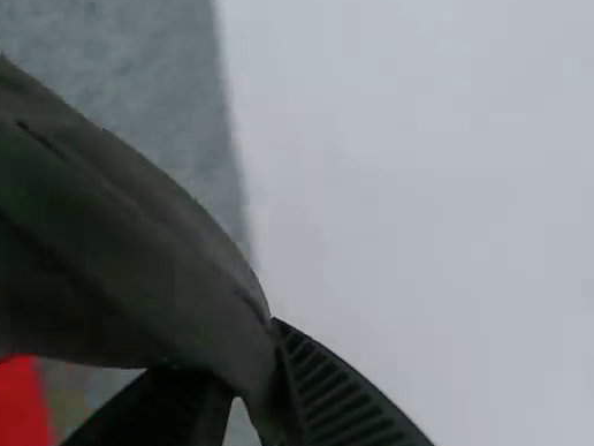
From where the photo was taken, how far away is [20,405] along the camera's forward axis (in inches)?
13.58

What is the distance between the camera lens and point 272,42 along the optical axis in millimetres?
467

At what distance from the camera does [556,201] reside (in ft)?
1.261

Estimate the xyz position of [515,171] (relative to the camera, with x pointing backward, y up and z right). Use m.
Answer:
(-0.390, 0.039, 0.163)

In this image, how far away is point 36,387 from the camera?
356mm

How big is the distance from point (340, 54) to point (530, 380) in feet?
1.041

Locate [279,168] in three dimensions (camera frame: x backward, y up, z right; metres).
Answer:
(-0.513, 0.053, -0.018)

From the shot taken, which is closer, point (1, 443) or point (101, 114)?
point (1, 443)

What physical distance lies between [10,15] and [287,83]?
0.222m

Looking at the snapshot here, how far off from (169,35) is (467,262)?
1.026ft

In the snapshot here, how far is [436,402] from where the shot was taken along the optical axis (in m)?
0.503

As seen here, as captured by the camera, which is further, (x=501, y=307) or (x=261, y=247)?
(x=261, y=247)

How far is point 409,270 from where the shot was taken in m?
0.471

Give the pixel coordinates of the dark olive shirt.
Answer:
(56, 265)

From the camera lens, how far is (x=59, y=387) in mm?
393

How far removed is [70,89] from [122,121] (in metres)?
0.048

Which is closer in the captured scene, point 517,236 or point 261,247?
point 517,236

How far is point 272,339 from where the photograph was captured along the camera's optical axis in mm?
122
